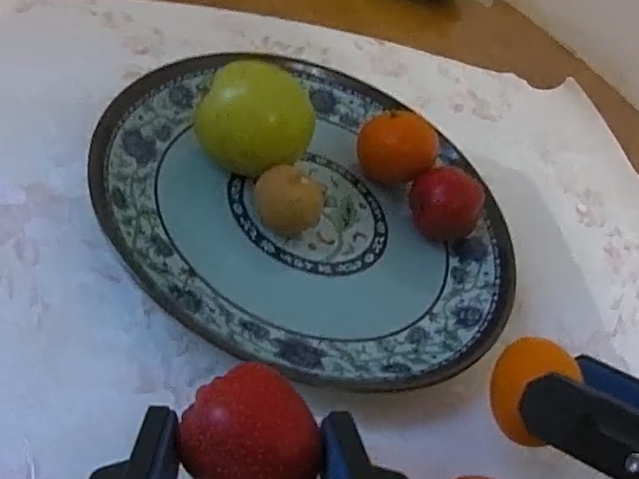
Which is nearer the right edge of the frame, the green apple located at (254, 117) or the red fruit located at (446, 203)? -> the red fruit
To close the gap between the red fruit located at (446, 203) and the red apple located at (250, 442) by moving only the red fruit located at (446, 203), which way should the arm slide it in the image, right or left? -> left
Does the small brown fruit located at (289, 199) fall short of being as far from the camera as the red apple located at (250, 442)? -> no
